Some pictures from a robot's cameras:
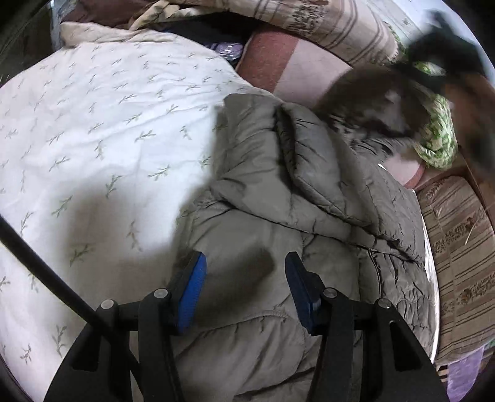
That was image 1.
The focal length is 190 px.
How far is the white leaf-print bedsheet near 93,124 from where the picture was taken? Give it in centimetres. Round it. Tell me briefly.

About 16 cm from the camera.

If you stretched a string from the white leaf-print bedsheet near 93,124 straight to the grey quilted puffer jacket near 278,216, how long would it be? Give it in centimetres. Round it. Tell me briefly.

Best guess: 24 cm.

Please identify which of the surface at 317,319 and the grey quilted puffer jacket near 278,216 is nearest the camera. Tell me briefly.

It looks like the surface at 317,319 is nearer.

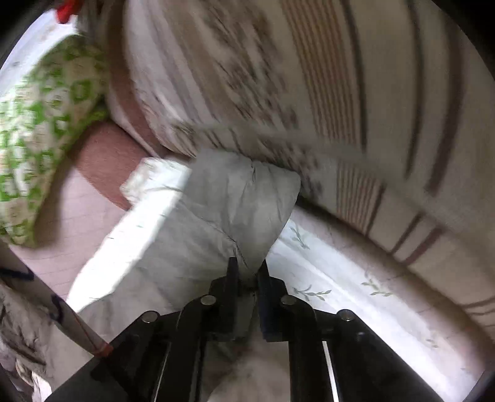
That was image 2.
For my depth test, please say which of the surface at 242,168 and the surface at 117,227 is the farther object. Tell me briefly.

the surface at 117,227

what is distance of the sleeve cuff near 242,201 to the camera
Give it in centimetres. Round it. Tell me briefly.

15 cm from the camera.

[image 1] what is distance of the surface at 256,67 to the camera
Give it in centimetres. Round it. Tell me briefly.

Somewhere near 37 cm.

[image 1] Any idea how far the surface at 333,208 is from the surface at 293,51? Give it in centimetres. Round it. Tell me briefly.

~41 cm

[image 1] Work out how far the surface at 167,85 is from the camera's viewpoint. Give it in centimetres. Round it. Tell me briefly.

Approximately 24 cm.

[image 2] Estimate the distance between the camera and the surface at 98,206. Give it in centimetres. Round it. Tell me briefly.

Estimated at 26 cm.

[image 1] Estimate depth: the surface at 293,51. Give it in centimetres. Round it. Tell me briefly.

Maybe 33 cm.

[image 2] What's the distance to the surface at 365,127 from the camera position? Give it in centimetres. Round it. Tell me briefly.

6 cm or so.

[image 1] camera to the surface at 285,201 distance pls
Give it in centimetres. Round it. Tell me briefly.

Maybe 16 cm.

